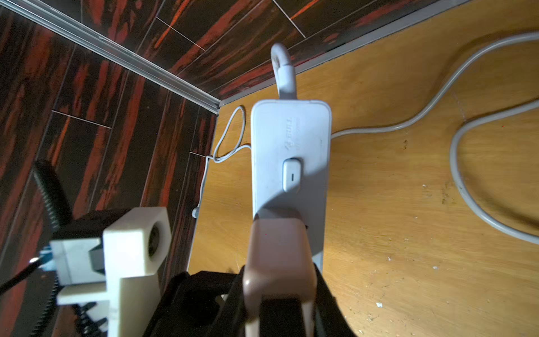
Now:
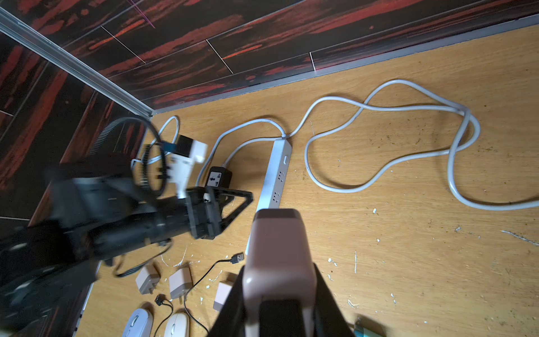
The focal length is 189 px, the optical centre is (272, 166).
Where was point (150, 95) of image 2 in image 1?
[215, 85]
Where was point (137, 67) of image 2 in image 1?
[198, 57]
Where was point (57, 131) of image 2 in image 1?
[144, 136]
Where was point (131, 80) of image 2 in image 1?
[196, 73]
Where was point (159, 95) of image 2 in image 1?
[224, 84]
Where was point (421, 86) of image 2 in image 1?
out of view
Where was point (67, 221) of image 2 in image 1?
moved
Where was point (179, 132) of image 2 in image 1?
[245, 125]
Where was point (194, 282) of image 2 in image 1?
hidden
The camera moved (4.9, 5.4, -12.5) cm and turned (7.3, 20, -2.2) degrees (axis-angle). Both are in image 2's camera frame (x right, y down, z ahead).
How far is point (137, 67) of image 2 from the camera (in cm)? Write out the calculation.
Same point in image 1: (198, 57)
Lens distortion: small, but non-square pixels can throw off triangulation
Depth by eye ≈ 56.9 cm
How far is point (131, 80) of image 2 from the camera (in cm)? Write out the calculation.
Same point in image 1: (196, 73)
Lens distortion: small, but non-square pixels can throw off triangulation
Depth by eye ≈ 62.5 cm
